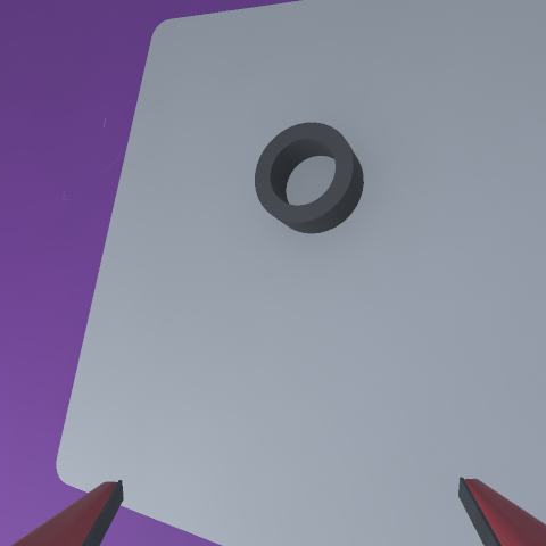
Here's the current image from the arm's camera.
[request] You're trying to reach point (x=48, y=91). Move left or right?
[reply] left
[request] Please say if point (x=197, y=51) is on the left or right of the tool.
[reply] left
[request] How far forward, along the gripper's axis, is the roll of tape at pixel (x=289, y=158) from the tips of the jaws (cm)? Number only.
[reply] 14
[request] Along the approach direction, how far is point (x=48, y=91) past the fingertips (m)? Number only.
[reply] 0.25
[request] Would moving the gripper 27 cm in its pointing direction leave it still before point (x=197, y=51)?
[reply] No.
